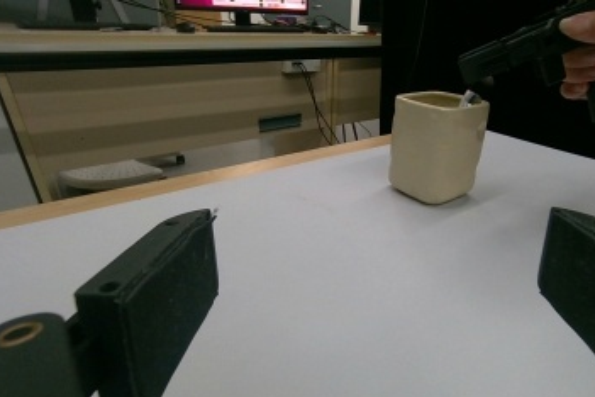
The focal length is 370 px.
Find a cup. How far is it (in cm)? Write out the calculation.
Pixel: (438, 128)
Opposite edges: (392, 142), (479, 153)
Apparent span = √((479 − 392)² + (153 − 142)²) = 88 px
Actual span ≈ 9.5 cm
Depth = focal length × actual span ÷ apparent span = 370 × 9.5 ÷ 88 = 39.9 cm
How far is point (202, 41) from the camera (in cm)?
113.0
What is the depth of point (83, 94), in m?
1.192
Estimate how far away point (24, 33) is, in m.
1.051
